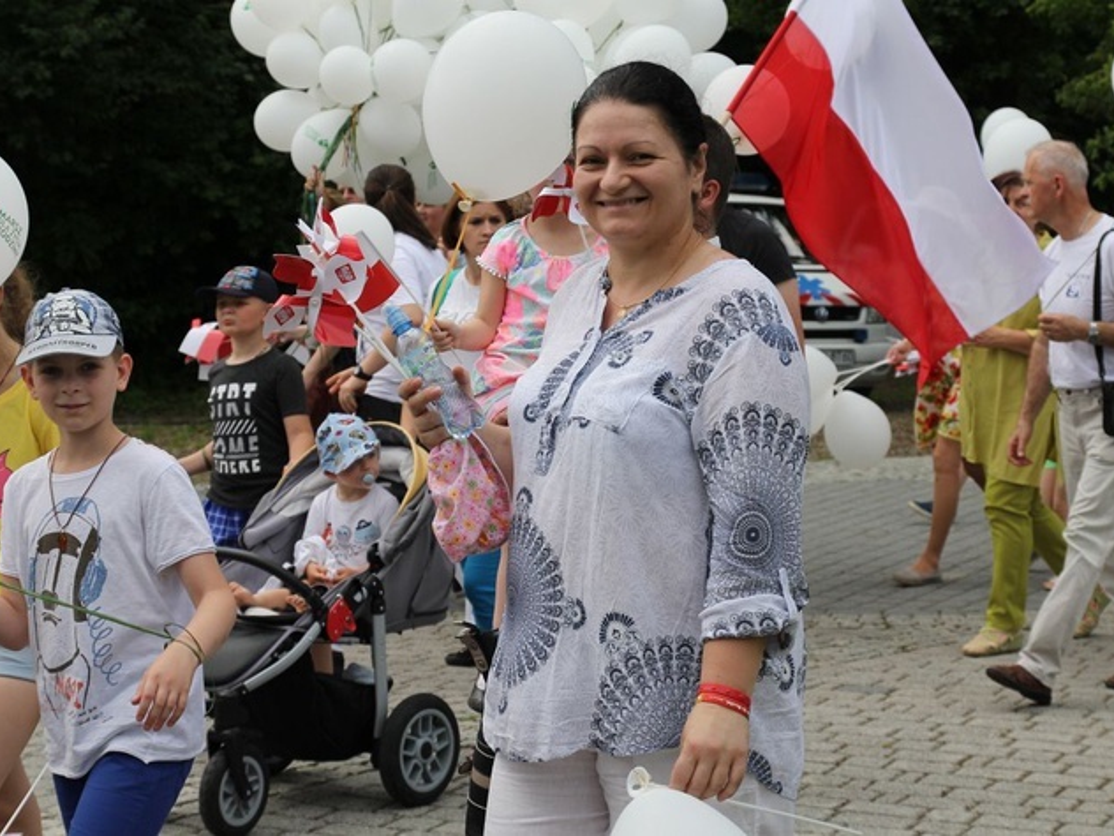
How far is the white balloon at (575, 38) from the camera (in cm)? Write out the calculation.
Endpoints: (556, 19), (592, 62)
Real size ≈ 26.1 cm
Size in pixels = √((592 - 556)² + (62 - 19)²) = 56 px
Focal length ≈ 1950 px
Distance = focal length · real size / size in pixels = 1950 · 26.1 / 56 = 908.8 cm
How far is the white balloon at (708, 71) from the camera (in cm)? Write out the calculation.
Endpoints: (694, 93), (730, 58)
Real size ≈ 25.2 cm
Size in pixels = √((730 - 694)² + (93 - 58)²) = 50 px
Distance = focal length · real size / size in pixels = 1950 · 25.2 / 50 = 982.8 cm
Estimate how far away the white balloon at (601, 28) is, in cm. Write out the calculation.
Endpoints: (612, 0), (596, 50)
Real size ≈ 26.6 cm
Size in pixels = √((612 - 596)² + (50 - 0)²) = 52 px
Distance = focal length · real size / size in pixels = 1950 · 26.6 / 52 = 997.5 cm
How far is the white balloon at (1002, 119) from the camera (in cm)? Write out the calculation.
Endpoints: (981, 145), (1024, 112)
Real size ≈ 34.8 cm
Size in pixels = √((1024 - 981)² + (145 - 112)²) = 54 px
Distance = focal length · real size / size in pixels = 1950 · 34.8 / 54 = 1256.7 cm
